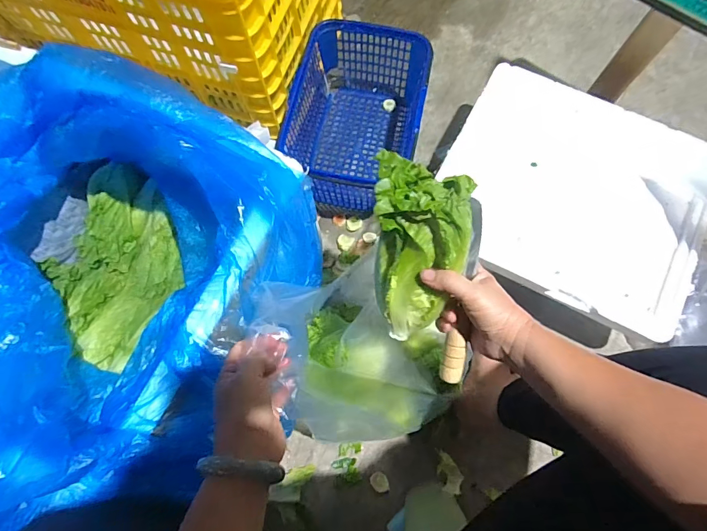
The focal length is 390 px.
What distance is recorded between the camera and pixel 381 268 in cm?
44.3

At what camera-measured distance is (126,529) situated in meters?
0.398

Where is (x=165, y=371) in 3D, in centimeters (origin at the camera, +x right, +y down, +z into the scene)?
(-20.0, 11.4, 42.6)

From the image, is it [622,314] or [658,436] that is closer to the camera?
[658,436]

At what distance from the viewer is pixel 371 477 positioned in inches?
25.96

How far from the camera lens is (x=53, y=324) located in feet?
1.994

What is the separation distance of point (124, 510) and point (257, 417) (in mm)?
206

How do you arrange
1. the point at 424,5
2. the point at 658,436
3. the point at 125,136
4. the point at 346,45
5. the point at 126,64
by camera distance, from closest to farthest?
the point at 658,436
the point at 126,64
the point at 125,136
the point at 346,45
the point at 424,5

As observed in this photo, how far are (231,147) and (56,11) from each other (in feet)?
1.683

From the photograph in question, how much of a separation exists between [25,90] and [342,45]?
21.35 inches

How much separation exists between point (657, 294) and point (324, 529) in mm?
674

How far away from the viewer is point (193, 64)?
695 mm

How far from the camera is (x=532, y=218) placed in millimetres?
688

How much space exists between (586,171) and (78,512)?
86.0cm

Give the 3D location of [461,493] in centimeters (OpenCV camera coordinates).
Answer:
(18.4, 38.4, 64.6)

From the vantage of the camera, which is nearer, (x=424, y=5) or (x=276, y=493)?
(x=276, y=493)

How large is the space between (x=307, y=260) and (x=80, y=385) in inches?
15.13

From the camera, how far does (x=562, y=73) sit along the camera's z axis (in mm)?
929

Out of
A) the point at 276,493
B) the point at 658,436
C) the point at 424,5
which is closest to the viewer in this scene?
the point at 658,436

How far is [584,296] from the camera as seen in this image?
0.630 meters

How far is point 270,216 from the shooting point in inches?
18.01

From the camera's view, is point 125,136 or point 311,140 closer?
point 125,136

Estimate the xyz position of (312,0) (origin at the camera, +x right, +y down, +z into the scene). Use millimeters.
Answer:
(-77, -508, 765)
